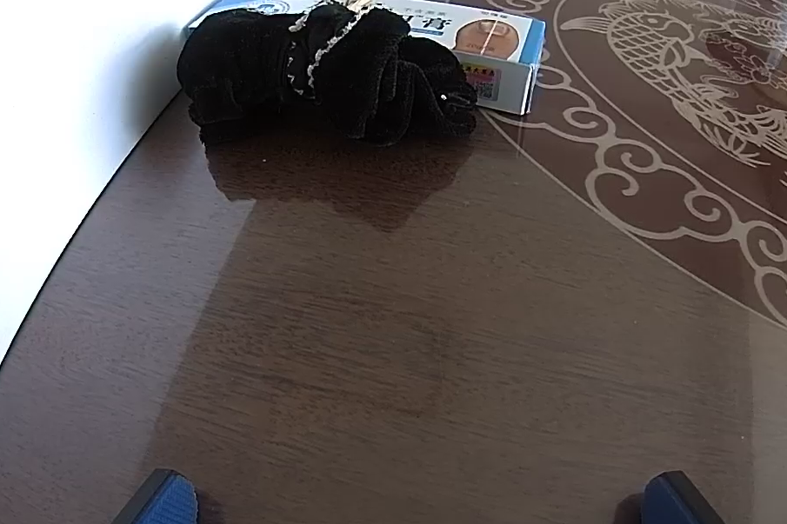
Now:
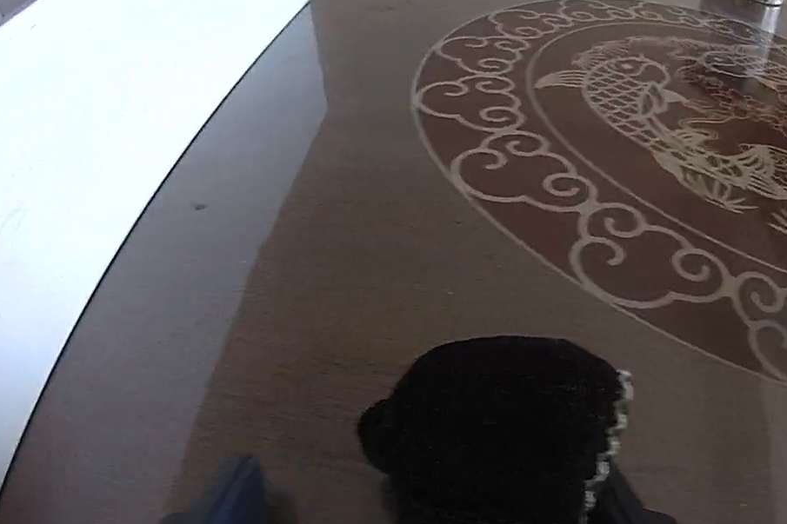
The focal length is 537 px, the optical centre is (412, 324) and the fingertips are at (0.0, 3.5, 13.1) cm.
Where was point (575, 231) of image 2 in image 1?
[592, 160]
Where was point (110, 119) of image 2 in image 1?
[126, 26]
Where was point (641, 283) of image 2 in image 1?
[653, 216]
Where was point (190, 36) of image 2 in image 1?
out of view
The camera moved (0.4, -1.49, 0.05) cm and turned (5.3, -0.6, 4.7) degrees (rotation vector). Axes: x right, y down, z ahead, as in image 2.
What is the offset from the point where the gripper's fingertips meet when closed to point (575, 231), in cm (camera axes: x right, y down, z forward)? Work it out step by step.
In image 1: (592, 160)
Lens distortion: too large to triangulate
Depth ≈ 19.3 cm
Right of the camera ≈ 6.1 cm
Down from the camera ≈ -3.5 cm
From the fingertips = (right, down, depth) - fingertips = (6.1, -3.5, 19.3) - (0.0, 3.5, 13.1) = (6.1, -7.0, 6.2) cm
Is that point where the fingertips would close? no
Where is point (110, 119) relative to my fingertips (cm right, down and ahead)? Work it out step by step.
In image 1: (126, 26)
Lens distortion: too large to triangulate
Depth ≈ 17.4 cm
Right of the camera ≈ -11.7 cm
Down from the camera ≈ -8.0 cm
From the fingertips = (right, down, depth) - fingertips = (-11.7, -8.0, 17.4) - (0.0, 3.5, 13.1) = (-11.7, -11.5, 4.3) cm
Is that point where the fingertips would close? no
